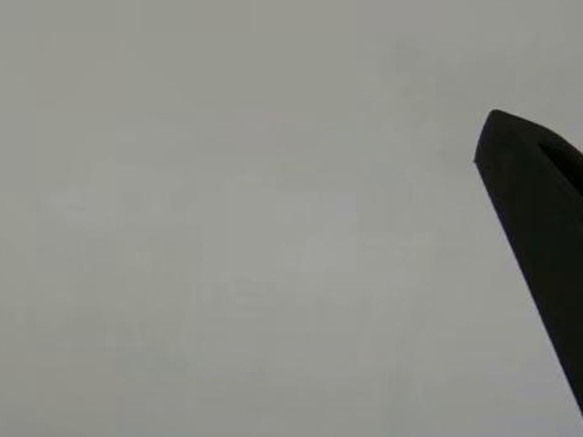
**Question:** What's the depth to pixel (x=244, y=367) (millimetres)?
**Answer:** 382 millimetres

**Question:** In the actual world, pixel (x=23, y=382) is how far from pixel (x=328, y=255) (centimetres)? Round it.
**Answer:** 16 centimetres

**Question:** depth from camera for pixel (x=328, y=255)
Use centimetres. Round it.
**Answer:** 41 centimetres

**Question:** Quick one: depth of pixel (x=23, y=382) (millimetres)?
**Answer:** 347 millimetres

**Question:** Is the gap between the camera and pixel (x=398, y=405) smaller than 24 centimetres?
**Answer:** no

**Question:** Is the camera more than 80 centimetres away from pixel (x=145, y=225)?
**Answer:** no

